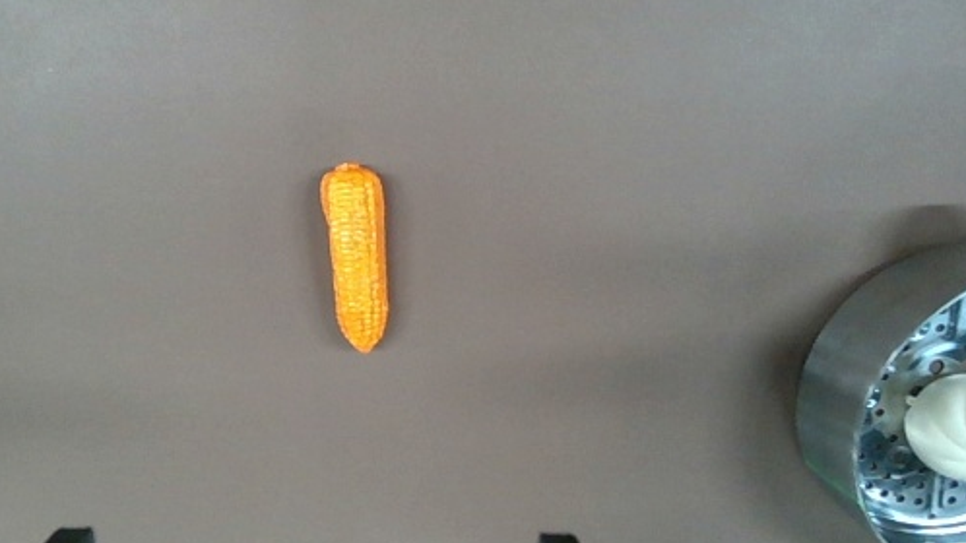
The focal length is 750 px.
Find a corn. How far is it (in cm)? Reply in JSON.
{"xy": [354, 196], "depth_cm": 50.4}
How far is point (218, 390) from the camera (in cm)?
58.1
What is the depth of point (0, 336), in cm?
57.5
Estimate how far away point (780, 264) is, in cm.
54.8
